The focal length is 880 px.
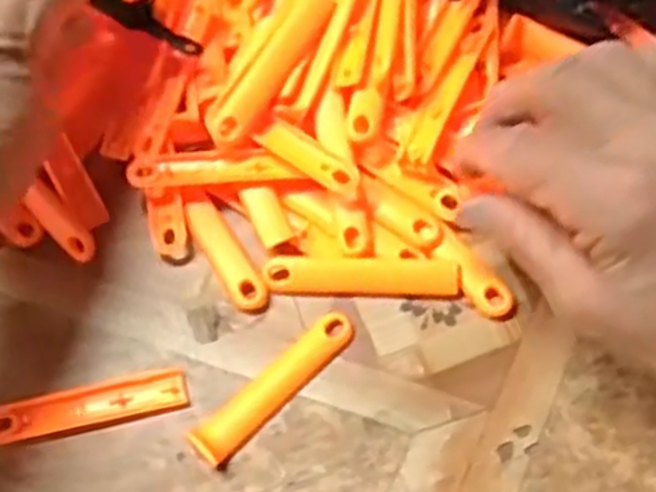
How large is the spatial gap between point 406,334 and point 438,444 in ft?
0.144

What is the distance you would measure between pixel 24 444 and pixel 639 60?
0.260m

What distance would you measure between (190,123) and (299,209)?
0.057 metres

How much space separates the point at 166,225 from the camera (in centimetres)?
35.5

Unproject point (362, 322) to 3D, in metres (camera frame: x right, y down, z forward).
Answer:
(0.014, 0.030, 0.345)

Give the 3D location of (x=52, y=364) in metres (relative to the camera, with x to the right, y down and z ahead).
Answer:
(-0.108, 0.047, 0.343)

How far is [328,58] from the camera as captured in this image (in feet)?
1.188

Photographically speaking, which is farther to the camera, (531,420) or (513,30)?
(513,30)

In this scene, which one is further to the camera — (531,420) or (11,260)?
(11,260)

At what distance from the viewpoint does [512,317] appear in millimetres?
343

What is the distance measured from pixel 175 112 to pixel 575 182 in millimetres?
168

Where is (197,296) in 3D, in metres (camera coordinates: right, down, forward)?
(-0.052, 0.020, 0.351)

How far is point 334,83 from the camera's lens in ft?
1.185

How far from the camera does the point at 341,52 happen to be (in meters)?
0.363

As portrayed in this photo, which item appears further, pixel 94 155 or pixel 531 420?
pixel 94 155

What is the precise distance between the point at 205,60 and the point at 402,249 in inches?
4.59

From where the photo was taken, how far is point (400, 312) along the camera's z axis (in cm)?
34.6

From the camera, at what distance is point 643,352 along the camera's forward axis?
270 mm

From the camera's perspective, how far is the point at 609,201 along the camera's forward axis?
26.2 cm

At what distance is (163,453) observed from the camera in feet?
1.069

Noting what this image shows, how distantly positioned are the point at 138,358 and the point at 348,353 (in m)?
0.082
